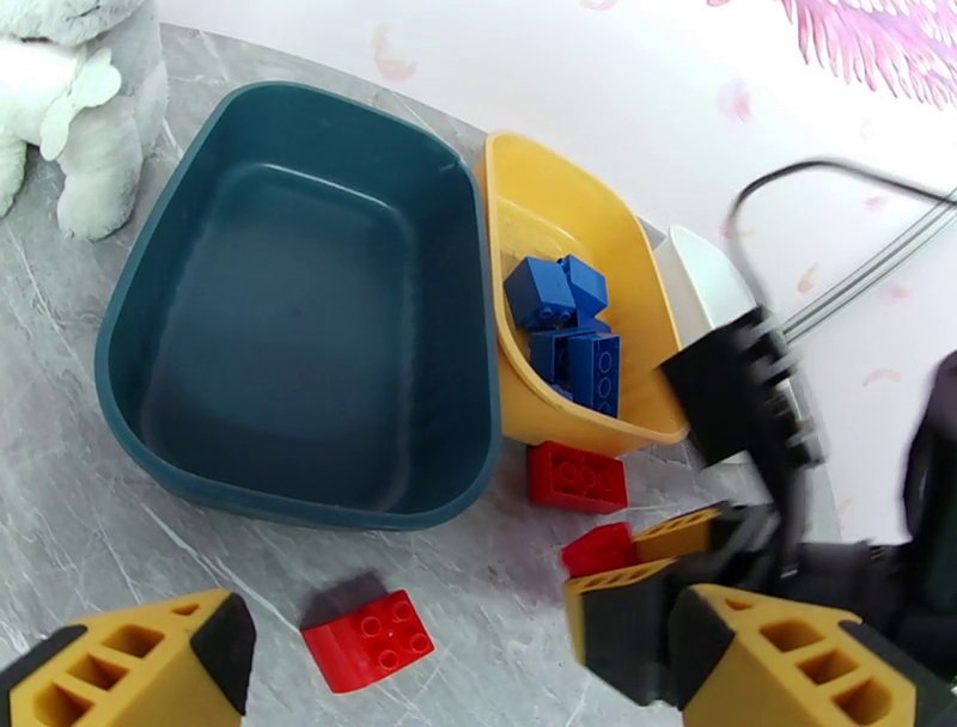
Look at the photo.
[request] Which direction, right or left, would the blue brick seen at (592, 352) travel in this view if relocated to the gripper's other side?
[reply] Left
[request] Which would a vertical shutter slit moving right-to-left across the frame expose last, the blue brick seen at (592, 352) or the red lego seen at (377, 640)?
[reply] The red lego
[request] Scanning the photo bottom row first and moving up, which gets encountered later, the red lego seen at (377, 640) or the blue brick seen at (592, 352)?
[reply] The blue brick
